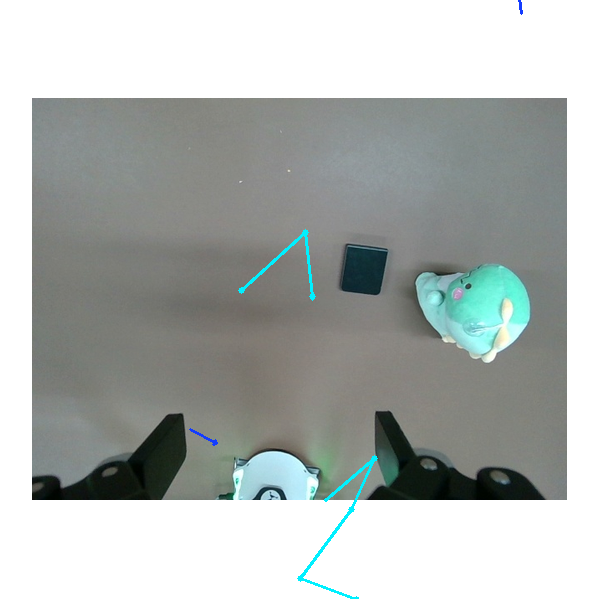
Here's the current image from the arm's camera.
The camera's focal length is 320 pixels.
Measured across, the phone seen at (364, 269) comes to 3in.
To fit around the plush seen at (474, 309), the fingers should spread 6in.
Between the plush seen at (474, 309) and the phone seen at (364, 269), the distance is 8in.
